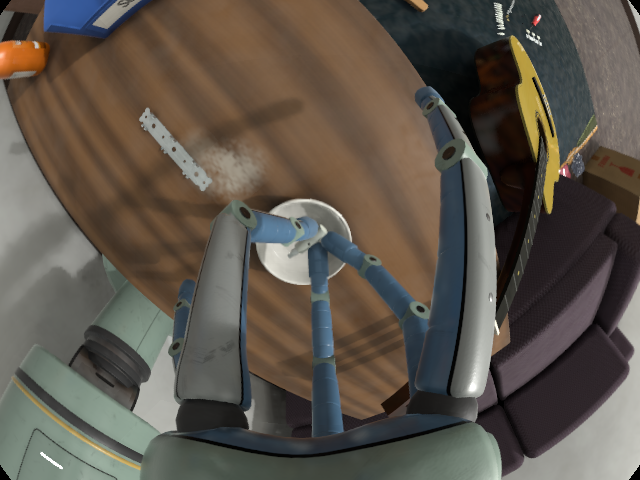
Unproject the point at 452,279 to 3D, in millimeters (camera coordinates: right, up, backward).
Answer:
(28, -8, -43)

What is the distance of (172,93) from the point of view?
0.158 m

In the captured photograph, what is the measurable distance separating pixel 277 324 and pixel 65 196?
361 mm

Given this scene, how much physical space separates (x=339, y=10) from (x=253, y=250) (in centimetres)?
24.8

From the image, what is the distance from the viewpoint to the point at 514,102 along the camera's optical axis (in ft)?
0.894

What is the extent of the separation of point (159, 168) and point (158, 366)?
0.808m

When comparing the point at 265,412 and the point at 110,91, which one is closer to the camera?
the point at 110,91

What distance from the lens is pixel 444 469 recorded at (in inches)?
0.63

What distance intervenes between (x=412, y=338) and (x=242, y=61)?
0.233 m

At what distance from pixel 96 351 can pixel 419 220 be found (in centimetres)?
53.5

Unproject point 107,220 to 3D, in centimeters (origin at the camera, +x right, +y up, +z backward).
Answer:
(-26.5, 2.4, -20.9)

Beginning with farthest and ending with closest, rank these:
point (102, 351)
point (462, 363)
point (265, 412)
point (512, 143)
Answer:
point (265, 412) > point (512, 143) > point (102, 351) > point (462, 363)

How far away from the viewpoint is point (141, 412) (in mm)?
454

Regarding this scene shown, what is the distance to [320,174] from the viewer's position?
0.674 ft

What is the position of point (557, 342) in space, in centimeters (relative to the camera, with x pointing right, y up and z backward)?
(86.3, -37.2, -48.2)

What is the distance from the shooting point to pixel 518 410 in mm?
549

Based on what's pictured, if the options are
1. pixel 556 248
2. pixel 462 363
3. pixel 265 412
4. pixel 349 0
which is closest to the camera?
pixel 462 363

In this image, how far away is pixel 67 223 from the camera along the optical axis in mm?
541

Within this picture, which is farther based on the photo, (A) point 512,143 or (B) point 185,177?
(A) point 512,143

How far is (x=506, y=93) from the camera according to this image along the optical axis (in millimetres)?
286

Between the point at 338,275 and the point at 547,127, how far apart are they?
2.347 ft

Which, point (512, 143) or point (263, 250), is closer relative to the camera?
point (263, 250)

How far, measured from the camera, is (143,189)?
0.650 ft
